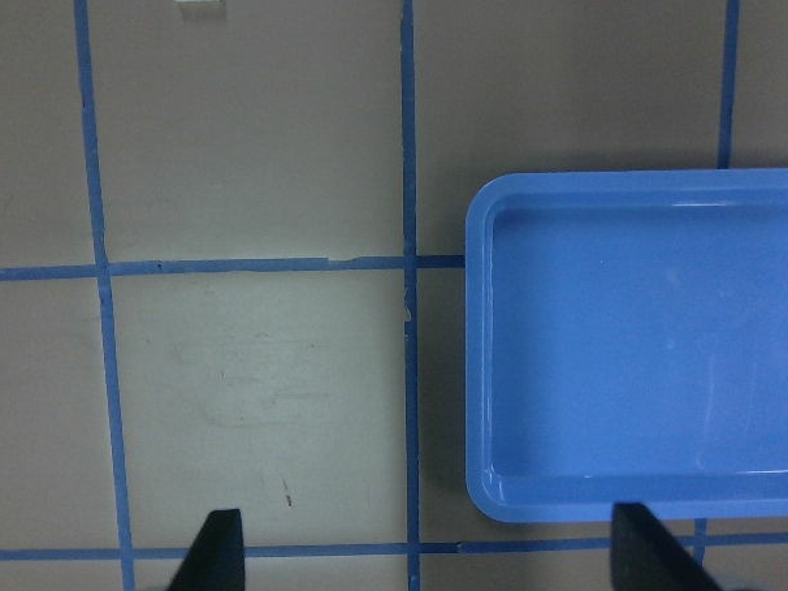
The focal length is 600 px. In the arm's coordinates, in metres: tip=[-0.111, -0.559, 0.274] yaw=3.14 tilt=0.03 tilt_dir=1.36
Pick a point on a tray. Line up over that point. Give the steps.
Tray: at (627, 293)
Going straight down, the gripper lands at: (395, 329)
Gap right in the picture ≈ 0.165 m
Gap up in the picture ≈ 0.025 m
Picture right, in the arm's axes = (cos(yaw), sin(yaw)) = (cos(3.14), sin(3.14)) = (-1.000, 0.002)
Picture up, in the arm's axes = (-sin(yaw), cos(yaw)) = (-0.002, -1.000)
Move = gap right · picture right + gap up · picture up = 0.165 · (-1.000, 0.002) + 0.025 · (-0.002, -1.000) = (-0.165, -0.025) m
Goal = tip + move = (-0.111, -0.559) + (-0.165, -0.025) = (-0.276, -0.584) m
Length of the move = √((-0.165)² + (-0.025)²) = 0.167 m
Lined up to begin with (within 0.02 m)? 0.167 ≥ 0.02, so no
